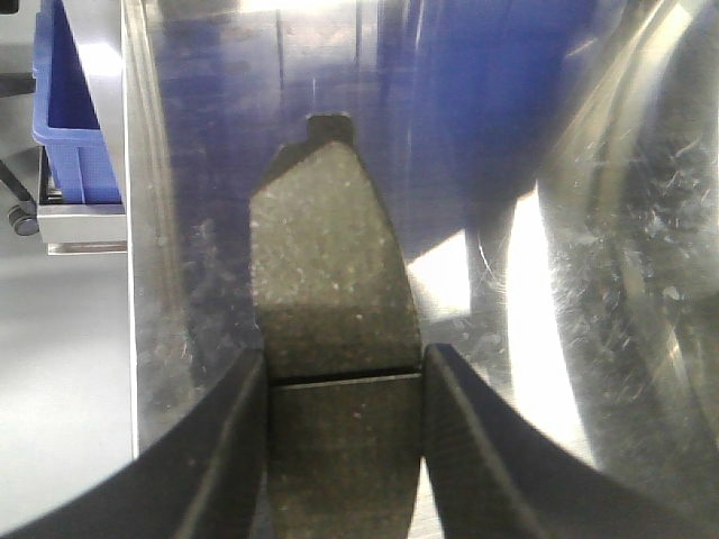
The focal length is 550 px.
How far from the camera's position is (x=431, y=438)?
108mm

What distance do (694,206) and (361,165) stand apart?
39.1cm

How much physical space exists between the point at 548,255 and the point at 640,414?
10.6cm

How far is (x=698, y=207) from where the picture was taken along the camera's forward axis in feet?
1.35

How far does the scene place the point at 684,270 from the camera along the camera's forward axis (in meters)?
0.38

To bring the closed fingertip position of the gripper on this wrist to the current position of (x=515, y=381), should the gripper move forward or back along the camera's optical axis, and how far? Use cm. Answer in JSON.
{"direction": "forward", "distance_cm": 18.8}

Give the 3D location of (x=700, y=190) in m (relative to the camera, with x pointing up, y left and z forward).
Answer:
(0.041, -0.269, 0.421)

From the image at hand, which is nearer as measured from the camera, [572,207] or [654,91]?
[572,207]

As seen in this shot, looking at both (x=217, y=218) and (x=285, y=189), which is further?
(x=217, y=218)

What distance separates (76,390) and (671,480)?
1.01 m

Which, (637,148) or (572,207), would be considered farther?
(637,148)

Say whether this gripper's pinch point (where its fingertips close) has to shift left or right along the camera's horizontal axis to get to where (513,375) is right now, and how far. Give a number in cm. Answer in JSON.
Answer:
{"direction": "right", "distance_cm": 9.4}

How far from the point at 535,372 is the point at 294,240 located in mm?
244

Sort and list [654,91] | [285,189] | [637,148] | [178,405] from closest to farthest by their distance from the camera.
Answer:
[285,189]
[178,405]
[637,148]
[654,91]

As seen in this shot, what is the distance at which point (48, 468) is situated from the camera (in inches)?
37.99

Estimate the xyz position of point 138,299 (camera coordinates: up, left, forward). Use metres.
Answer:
(-0.029, 0.108, 0.292)

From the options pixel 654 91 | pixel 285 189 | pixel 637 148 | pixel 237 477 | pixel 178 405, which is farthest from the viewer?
pixel 654 91

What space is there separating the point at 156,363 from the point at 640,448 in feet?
0.85

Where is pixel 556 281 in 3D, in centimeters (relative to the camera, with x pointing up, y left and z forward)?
(-2.3, -13.4, 35.0)

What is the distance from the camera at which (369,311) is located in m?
0.11

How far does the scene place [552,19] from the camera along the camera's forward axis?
0.51 meters

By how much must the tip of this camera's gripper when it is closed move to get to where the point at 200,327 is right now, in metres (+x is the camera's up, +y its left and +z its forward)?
(-0.014, 0.077, 0.174)

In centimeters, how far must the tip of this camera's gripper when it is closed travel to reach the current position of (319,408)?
0.8

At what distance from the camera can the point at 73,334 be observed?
109.6 cm

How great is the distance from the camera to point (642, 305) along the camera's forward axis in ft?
1.16

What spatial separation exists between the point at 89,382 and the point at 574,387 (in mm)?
976

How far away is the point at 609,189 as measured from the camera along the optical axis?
404mm
